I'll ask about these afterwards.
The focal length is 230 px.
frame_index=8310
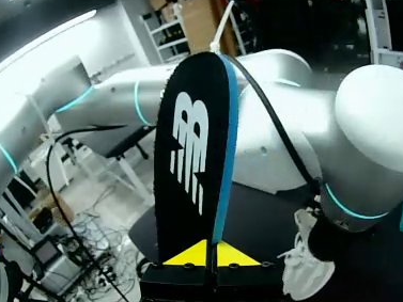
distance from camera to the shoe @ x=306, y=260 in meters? 0.41
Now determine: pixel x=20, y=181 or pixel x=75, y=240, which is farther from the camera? pixel x=20, y=181
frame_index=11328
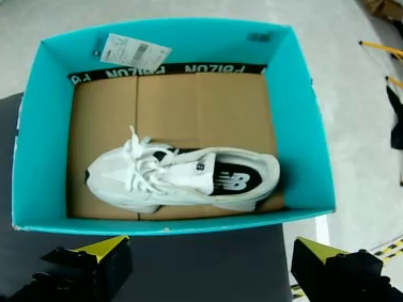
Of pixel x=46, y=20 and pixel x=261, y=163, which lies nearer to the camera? pixel x=261, y=163
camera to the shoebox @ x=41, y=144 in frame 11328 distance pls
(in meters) 0.29
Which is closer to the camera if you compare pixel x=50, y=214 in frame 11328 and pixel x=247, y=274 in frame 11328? pixel x=50, y=214 in frame 11328
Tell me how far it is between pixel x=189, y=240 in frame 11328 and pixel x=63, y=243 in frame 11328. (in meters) 0.24
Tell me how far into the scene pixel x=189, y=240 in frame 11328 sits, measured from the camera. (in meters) 0.36
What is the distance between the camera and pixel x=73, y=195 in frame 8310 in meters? 3.03
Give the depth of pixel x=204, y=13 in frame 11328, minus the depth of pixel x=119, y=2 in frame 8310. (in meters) -2.68
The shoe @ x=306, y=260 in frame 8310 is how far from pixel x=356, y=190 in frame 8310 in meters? 0.33
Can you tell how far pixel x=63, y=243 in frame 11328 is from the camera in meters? 0.34
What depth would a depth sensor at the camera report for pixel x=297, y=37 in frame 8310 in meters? 3.70
